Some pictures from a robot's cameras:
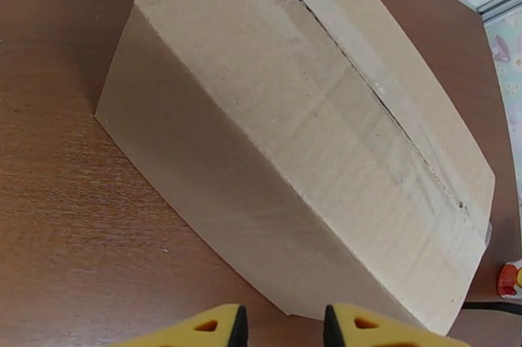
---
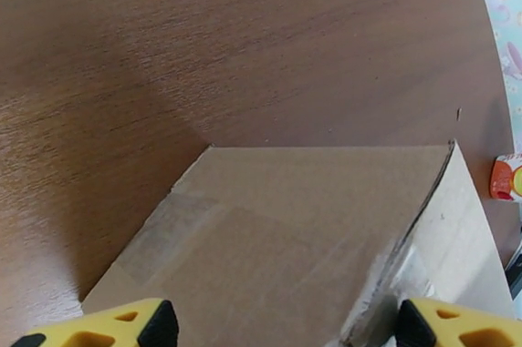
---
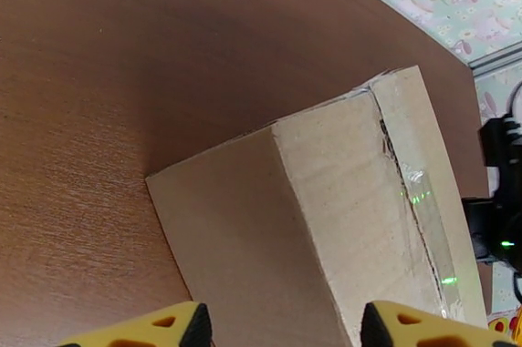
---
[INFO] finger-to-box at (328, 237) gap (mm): 65
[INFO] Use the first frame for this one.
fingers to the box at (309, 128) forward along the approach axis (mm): 88
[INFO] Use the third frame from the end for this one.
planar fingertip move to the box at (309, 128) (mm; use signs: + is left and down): (-7, -6)
